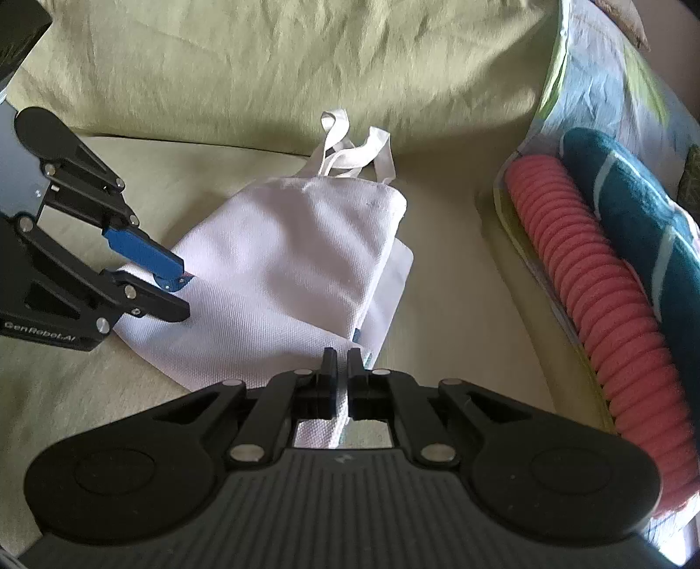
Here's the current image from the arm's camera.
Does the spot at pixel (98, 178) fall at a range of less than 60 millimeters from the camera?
no

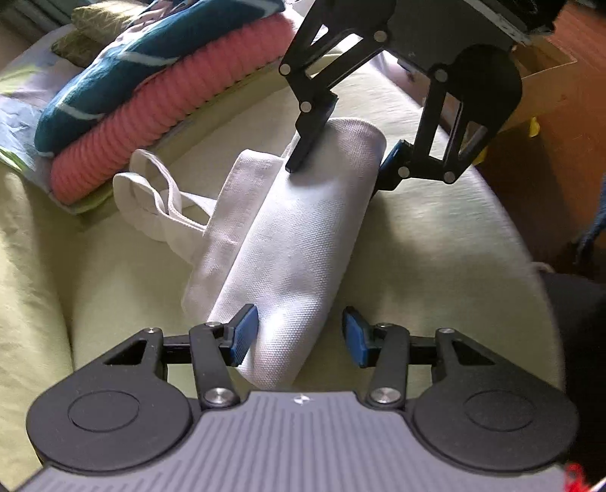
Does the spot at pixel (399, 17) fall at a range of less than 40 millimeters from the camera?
no

